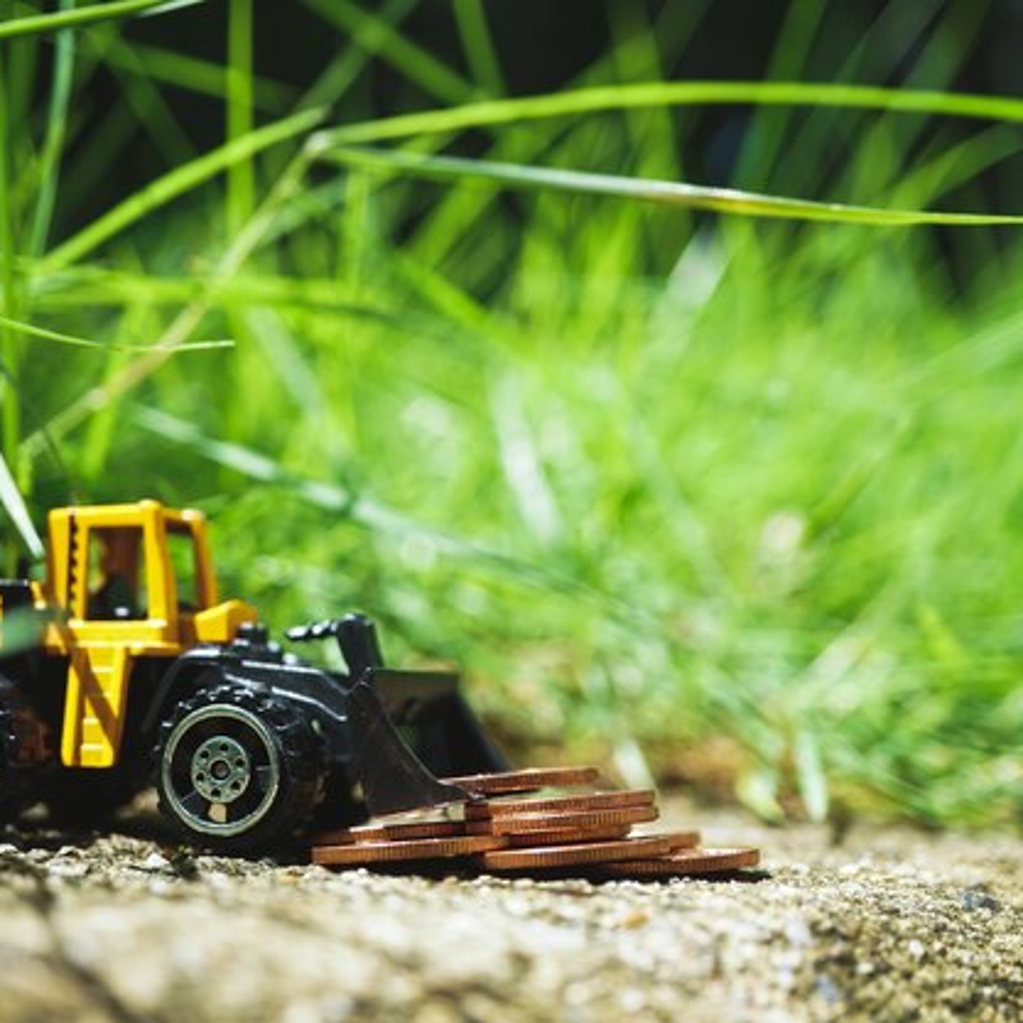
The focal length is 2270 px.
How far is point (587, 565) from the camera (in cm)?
32.3
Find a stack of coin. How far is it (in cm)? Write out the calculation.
Position in the image: (533, 832)
Opposite edges: (312, 837), (759, 857)
Span in the image = √((759 − 312)² + (857 − 837)²) = 447 px
Real span ≈ 4.3 cm
Depth = focal length × real span / span in the image = 2270 × 4.3 / 447 = 21.8 cm
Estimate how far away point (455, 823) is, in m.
0.218
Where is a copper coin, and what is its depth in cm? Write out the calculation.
Position in the image: (406, 850)
Opposite edges: (312, 857), (504, 842)
Span in the image = √((504 − 312)² + (857 − 842)²) = 193 px
Real span ≈ 1.8 cm
Depth = focal length × real span / span in the image = 2270 × 1.8 / 193 = 21.2 cm
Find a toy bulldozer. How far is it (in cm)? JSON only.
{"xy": [158, 697], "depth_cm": 22.5}
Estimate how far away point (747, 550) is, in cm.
36.8
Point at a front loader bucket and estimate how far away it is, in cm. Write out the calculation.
Position in the image: (415, 739)
Opposite edges: (361, 678), (467, 798)
Span in the image = √((467 − 361)² + (798 − 678)²) = 160 px
Real span ≈ 1.6 cm
Depth = focal length × real span / span in the image = 2270 × 1.6 / 160 = 22.7 cm
